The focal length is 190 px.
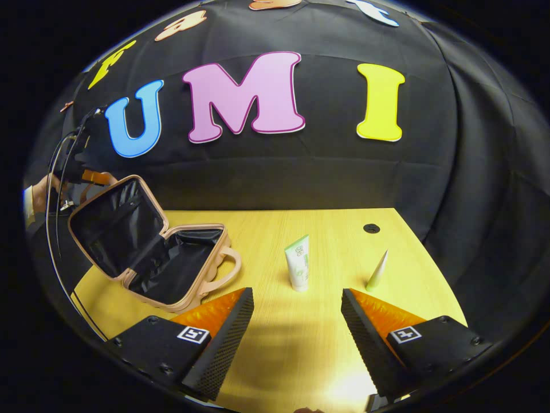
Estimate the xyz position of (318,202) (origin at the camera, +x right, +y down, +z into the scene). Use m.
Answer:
(0.156, -0.016, 0.643)

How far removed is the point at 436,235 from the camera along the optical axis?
0.543 metres

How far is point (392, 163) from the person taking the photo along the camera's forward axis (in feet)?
1.647

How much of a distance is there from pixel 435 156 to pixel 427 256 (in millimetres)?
410

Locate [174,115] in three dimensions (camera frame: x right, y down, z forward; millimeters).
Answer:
(-334, -333, 463)

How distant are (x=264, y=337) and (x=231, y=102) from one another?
63.9cm

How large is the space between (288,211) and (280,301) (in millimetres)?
407

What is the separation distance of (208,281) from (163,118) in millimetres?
580

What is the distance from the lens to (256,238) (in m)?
0.558

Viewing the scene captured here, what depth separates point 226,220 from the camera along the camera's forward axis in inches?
26.45

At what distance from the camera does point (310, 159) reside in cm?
53.5

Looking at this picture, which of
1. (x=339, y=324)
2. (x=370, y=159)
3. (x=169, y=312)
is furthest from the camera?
(x=370, y=159)

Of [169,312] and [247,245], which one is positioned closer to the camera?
[169,312]

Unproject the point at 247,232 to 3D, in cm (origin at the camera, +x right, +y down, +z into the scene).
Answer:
(-9.2, 9.4, 59.3)

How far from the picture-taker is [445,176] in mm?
473

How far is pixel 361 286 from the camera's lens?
334 mm

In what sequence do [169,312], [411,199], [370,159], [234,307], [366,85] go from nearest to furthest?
[234,307] < [169,312] < [366,85] < [370,159] < [411,199]

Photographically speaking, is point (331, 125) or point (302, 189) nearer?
point (331, 125)

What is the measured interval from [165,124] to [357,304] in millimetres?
691

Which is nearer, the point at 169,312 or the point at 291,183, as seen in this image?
the point at 169,312

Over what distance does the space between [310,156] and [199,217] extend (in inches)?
19.78

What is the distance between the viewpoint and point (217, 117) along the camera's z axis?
0.471m

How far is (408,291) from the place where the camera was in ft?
0.917
